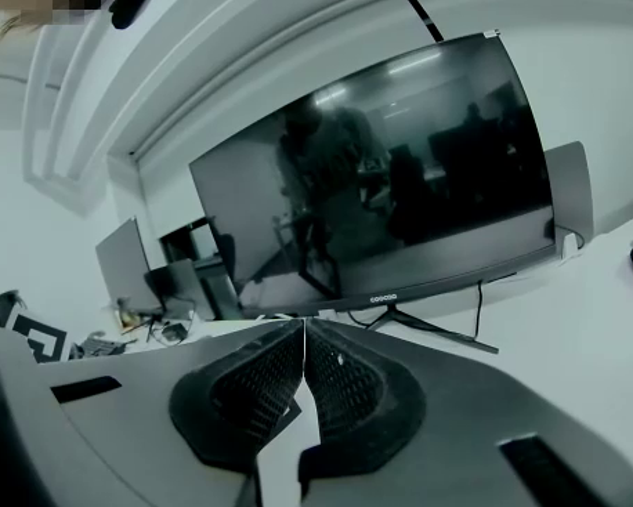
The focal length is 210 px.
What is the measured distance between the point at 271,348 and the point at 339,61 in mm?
859

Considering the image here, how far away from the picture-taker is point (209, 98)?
735mm

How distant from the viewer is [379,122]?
0.250m

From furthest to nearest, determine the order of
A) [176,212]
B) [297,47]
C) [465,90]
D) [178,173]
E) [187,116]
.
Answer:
[176,212] > [178,173] > [187,116] > [297,47] > [465,90]

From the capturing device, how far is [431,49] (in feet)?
0.617

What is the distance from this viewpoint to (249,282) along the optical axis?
16.59 inches

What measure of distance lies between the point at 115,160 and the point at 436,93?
161.0cm

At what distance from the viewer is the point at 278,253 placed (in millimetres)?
374

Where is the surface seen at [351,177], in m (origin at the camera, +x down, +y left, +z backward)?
(-0.110, -0.053, -0.290)

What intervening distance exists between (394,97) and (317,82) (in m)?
0.554

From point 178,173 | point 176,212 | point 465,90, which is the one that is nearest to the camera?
point 465,90

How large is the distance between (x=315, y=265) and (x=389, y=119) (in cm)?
25.7

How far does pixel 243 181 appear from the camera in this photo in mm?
342

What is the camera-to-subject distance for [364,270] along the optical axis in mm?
337

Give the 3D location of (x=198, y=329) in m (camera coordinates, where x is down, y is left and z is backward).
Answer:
(0.289, 0.423, -0.684)

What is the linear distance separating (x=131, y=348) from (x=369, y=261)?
0.916 m

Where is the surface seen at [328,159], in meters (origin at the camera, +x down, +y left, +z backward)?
(-0.140, -0.019, -0.289)

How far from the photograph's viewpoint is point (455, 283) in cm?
30.3

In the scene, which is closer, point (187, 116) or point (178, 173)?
point (187, 116)

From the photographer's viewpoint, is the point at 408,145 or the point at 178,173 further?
the point at 178,173

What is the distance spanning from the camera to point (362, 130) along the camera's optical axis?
10.26 inches

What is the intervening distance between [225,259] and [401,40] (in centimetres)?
88.3

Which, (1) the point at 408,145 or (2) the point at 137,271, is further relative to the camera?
(2) the point at 137,271
